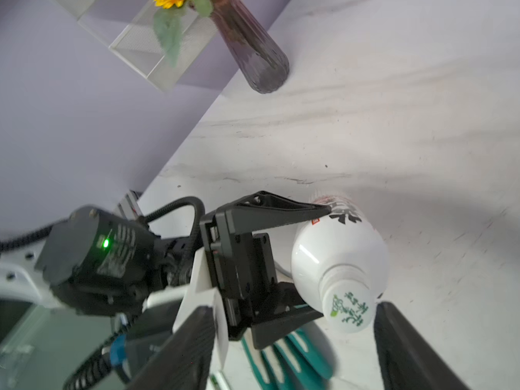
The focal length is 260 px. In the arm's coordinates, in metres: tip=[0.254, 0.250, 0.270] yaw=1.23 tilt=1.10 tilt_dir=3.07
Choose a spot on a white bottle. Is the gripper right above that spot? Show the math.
White bottle: at (340, 250)
Spot straight below the gripper: (401, 341)
Error right in the image ≈ -0.004 m
Error up in the image ≈ 0.045 m
Image right, in the arm's axes = (cos(yaw), sin(yaw)) = (cos(1.23), sin(1.23)) = (0.334, 0.942)
Image up, in the arm's axes = (-sin(yaw), cos(yaw)) = (-0.942, 0.334)
Move = error right × image right + error up × image up = -0.004 × (0.334, 0.942) + 0.045 × (-0.942, 0.334) = (-0.044, 0.011) m
Target = tip + move = (0.254, 0.250) + (-0.044, 0.011) = (0.210, 0.261) m
Distance to move = √((-0.044)² + 0.011²) = 0.045 m
Lined up (within 0.02 m)? 0.045 ≥ 0.02, so no
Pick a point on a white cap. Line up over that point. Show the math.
White cap: at (348, 301)
Spot straight below the gripper: (401, 341)
Error right in the image ≈ 0.003 m
Error up in the image ≈ 0.013 m
Image right, in the arm's axes = (cos(yaw), sin(yaw)) = (cos(1.23), sin(1.23)) = (0.334, 0.942)
Image up, in the arm's axes = (-sin(yaw), cos(yaw)) = (-0.942, 0.334)
Move = error right × image right + error up × image up = 0.003 × (0.334, 0.942) + 0.013 × (-0.942, 0.334) = (-0.011, 0.007) m
Target = tip + move = (0.254, 0.250) + (-0.011, 0.007) = (0.243, 0.257) m
Distance to move = √((-0.011)² + 0.007²) = 0.013 m
Lined up already (within 0.02 m)? 0.013 < 0.02, so yes
